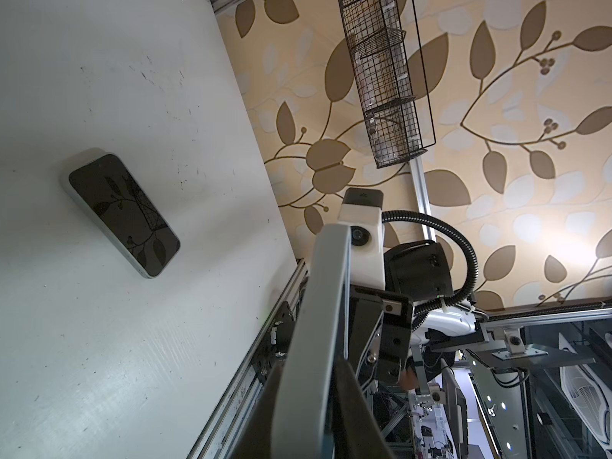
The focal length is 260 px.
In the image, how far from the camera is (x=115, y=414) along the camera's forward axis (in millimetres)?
282

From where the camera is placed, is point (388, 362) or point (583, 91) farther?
point (583, 91)

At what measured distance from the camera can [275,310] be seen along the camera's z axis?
627 millimetres

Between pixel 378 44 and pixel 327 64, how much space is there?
0.15m

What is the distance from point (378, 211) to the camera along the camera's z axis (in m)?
0.20

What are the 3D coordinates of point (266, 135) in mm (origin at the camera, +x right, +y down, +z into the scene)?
(-118, -268, 780)

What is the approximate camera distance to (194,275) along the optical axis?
41.9cm

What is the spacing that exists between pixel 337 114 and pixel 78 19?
0.54 meters

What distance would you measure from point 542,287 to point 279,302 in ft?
2.41

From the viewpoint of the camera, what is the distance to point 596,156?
589mm

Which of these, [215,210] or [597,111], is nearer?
[215,210]

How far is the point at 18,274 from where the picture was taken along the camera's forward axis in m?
0.24

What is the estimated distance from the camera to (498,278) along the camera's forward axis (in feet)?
2.38

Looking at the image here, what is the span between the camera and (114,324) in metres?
0.30

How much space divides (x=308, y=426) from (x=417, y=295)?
0.25 metres

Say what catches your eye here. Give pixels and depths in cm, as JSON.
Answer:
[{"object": "phone", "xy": [122, 214], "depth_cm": 32.5}]

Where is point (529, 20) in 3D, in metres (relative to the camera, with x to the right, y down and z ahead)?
(0.492, -0.430, 0.549)

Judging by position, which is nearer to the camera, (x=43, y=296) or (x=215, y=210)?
(x=43, y=296)
